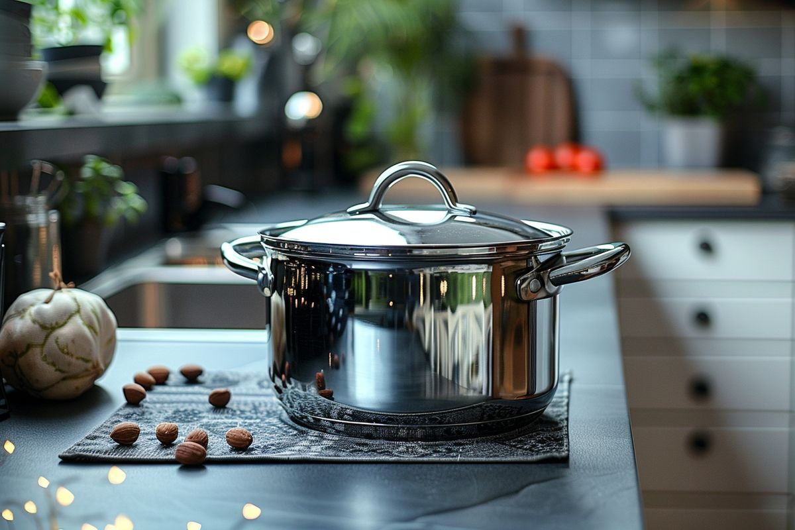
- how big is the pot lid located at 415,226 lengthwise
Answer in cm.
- 23.4 centimeters, roughly.
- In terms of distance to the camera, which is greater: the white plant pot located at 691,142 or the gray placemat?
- The white plant pot is the more distant one.
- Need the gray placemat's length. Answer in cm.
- I'd put the gray placemat at 39.7 centimeters.
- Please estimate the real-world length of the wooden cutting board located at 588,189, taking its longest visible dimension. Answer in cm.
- Somewhere around 81.1 centimeters.
